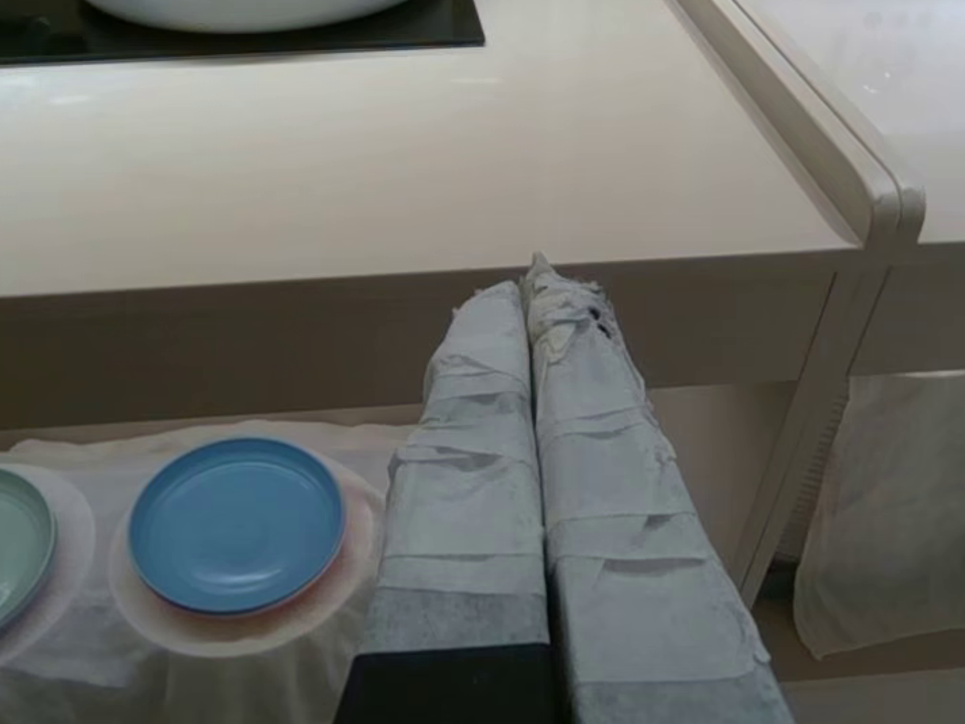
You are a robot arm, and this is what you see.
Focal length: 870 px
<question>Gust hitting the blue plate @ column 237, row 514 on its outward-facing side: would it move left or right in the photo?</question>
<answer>Right</answer>
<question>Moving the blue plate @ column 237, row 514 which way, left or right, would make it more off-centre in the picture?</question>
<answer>Left</answer>
